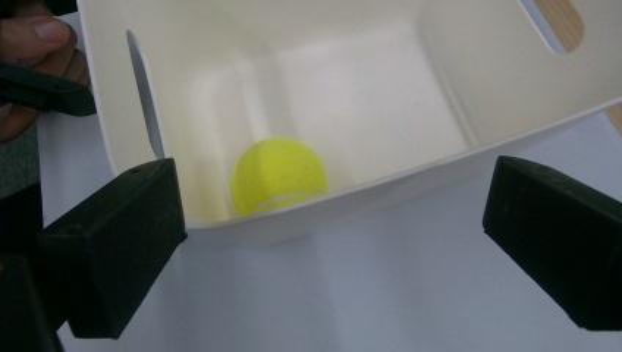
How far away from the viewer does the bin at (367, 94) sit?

28.5 centimetres.

